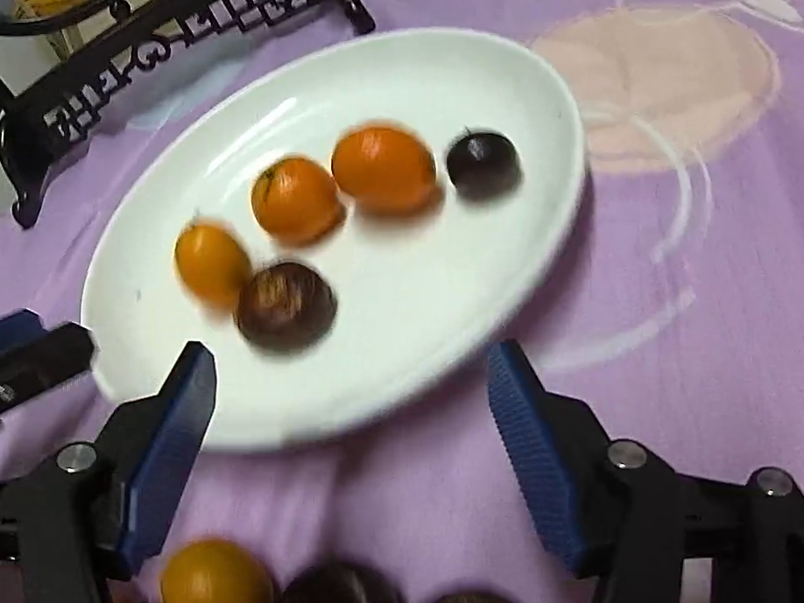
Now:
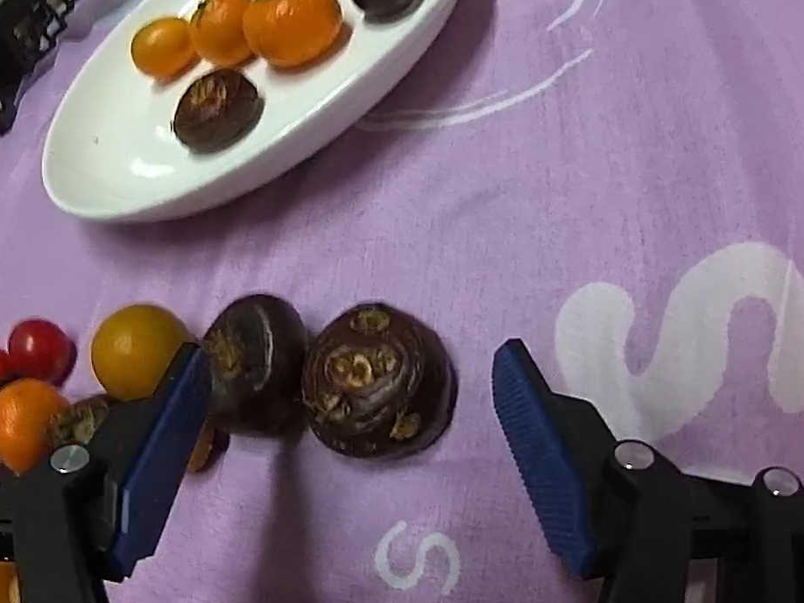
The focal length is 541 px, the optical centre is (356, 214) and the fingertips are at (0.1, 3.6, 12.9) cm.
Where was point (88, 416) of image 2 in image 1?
out of view
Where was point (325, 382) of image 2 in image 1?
out of view
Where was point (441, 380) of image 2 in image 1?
out of view
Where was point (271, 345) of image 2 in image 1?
out of view
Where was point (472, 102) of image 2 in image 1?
[568, 341]
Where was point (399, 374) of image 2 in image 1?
out of view
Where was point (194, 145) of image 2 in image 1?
[259, 345]
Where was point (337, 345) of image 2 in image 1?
out of view
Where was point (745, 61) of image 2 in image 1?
out of view
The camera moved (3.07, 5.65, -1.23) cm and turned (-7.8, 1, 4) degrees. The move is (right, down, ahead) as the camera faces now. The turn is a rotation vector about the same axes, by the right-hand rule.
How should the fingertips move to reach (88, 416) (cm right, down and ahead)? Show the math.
Match in image 1: out of view, so can't triangulate
Depth ≈ 15.5 cm
Right of the camera ≈ -8.9 cm
Down from the camera ≈ 6.7 cm
Offset = (right, down, depth) - fingertips = (-8.9, 6.7, 15.5) - (0.1, 3.6, 12.9) = (-9.0, 3.1, 2.6) cm
Would the fingertips close on that exact spot? no
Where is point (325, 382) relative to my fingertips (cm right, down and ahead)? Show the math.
Match in image 1: out of view, so can't triangulate
Depth ≈ 12.8 cm
Right of the camera = (x - centre x) * depth / focal length = (325 - 356) * 12.8 / 541 = -0.7 cm
Down from the camera = (y - centre y) * depth / focal length = (382 - 214) * 12.8 / 541 = 4.0 cm
Offset = (right, down, depth) - fingertips = (-0.7, 4.0, 12.8) - (0.1, 3.6, 12.9) = (-0.8, 0.4, -0.1) cm
Would the fingertips close on that exact spot? yes
